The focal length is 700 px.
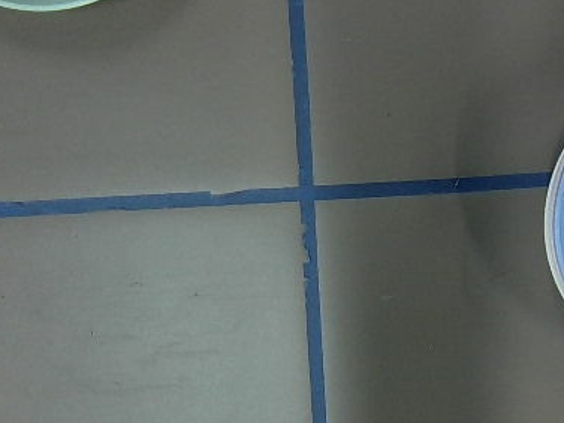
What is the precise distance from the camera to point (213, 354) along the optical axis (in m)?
0.495

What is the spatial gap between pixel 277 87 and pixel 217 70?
4.0 cm

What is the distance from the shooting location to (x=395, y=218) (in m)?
0.472

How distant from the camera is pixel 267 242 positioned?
1.581 feet

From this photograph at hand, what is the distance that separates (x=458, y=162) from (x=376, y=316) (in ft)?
0.394

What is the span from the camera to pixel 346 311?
48.3cm

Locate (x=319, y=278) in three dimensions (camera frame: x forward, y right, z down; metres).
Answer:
(0.482, 0.026, 0.047)

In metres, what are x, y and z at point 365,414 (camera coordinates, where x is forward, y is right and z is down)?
(0.491, 0.060, 0.146)

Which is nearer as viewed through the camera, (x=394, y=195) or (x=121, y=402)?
(x=394, y=195)

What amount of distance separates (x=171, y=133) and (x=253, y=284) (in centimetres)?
11.5

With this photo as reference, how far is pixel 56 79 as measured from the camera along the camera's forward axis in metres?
0.481

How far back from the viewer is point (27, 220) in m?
0.495

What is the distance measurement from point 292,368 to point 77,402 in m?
0.156

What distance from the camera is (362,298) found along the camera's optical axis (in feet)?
1.578

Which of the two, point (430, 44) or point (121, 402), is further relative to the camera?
point (121, 402)

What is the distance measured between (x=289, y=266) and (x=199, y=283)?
6.3 centimetres

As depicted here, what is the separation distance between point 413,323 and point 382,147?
0.125 metres

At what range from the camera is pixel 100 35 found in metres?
0.475

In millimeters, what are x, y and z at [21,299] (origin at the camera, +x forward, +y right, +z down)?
(502, -179, 62)

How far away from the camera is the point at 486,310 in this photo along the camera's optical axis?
0.474 meters
